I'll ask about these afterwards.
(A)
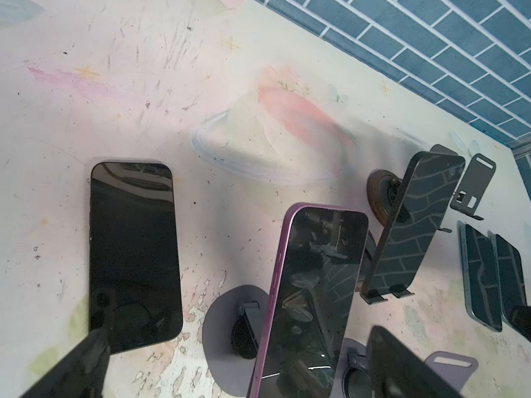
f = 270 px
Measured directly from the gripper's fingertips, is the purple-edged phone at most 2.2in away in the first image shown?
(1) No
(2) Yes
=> (1) No
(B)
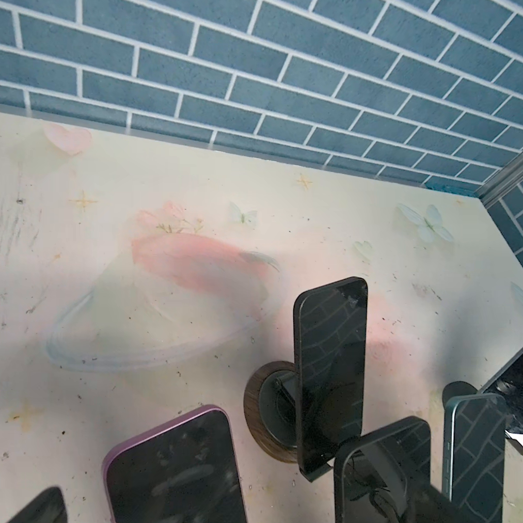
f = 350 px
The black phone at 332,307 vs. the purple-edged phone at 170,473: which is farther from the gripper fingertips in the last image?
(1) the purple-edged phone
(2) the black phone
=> (2) the black phone
